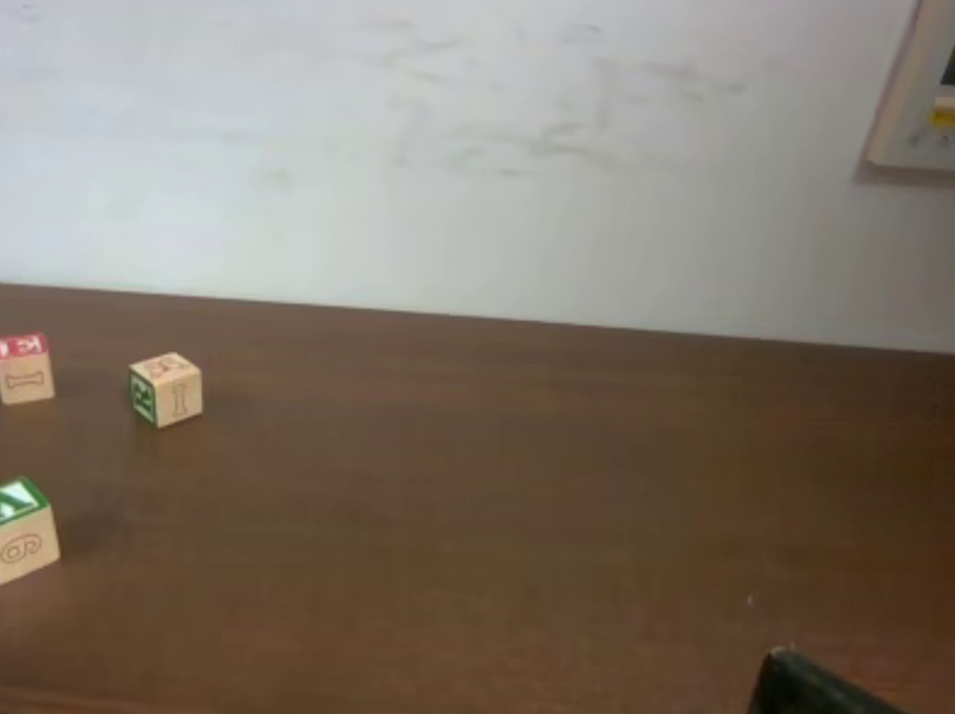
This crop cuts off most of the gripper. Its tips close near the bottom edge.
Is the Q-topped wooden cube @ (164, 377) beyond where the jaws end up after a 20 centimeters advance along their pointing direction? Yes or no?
Yes
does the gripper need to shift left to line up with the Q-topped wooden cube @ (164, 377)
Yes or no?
Yes
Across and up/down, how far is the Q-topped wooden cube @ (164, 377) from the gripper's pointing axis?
Left 11.7 centimeters and down 10.3 centimeters
